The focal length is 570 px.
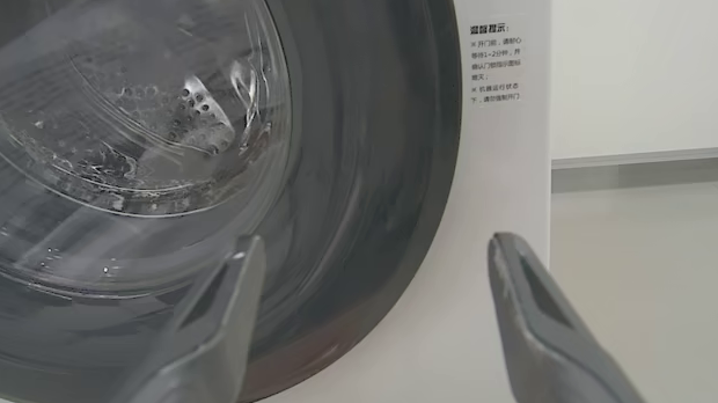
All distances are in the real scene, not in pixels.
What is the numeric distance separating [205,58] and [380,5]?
12.2 centimetres

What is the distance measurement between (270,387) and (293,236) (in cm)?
11.9

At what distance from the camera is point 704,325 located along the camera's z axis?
0.696 m

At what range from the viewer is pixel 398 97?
0.313m

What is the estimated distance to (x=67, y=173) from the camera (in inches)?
16.14

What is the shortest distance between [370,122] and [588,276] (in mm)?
625

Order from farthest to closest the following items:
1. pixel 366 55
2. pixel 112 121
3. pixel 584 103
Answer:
pixel 584 103
pixel 112 121
pixel 366 55

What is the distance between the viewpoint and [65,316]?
0.398 metres

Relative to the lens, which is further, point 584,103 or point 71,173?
point 584,103

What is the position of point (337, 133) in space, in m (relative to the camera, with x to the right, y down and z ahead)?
(-0.012, -0.039, 0.331)

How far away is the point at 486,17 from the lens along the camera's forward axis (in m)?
0.313

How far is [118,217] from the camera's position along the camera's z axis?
40.8cm

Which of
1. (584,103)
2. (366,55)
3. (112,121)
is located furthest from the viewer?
(584,103)

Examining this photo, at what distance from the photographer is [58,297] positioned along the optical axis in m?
0.399

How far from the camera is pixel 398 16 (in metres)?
0.291

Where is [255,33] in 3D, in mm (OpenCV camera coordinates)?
(-57, -94, 328)

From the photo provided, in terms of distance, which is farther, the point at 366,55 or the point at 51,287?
the point at 51,287

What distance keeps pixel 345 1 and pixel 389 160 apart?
88 mm

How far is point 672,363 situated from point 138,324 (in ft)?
1.959

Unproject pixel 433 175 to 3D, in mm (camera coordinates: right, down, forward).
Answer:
(43, -15, 330)

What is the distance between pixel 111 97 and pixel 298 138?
0.452ft

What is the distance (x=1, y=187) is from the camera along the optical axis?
1.338 ft

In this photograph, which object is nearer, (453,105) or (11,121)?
(453,105)
